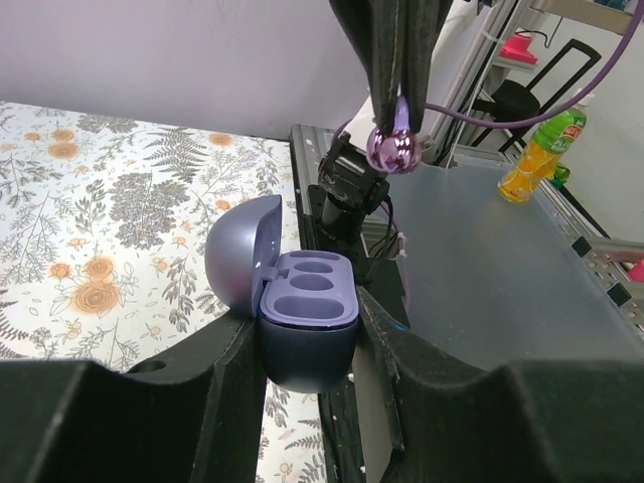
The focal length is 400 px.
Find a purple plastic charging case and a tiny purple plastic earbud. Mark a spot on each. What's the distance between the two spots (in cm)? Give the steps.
Purple plastic charging case: at (298, 294), depth ≈ 10.8 cm
Tiny purple plastic earbud: at (394, 153), depth ≈ 12.1 cm
Difference across the image ≈ 5.1 cm
Depth difference = 12.1 - 10.8 = 1.3 cm
Straight-line distance = √(difference across the image² + depth difference²) = √(5.1² + 1.3²) = 5.3 cm
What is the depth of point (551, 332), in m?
0.549
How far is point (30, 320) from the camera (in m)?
0.389
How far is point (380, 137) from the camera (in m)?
0.128
